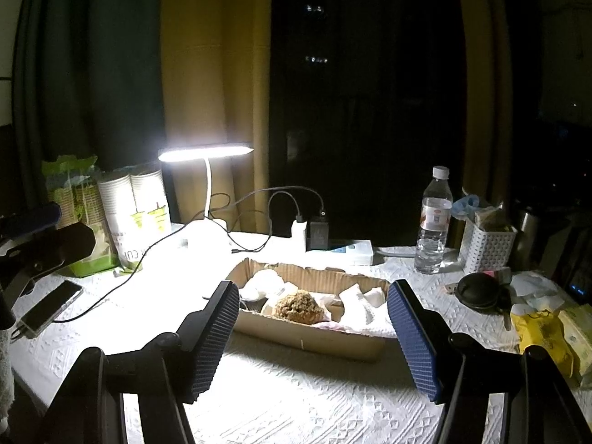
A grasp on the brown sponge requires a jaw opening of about 6.8 cm.
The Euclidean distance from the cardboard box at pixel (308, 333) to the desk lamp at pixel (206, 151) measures 31.5 cm.
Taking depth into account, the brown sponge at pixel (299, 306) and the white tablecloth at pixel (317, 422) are 16.3 cm apart.
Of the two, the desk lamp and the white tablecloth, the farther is the desk lamp.
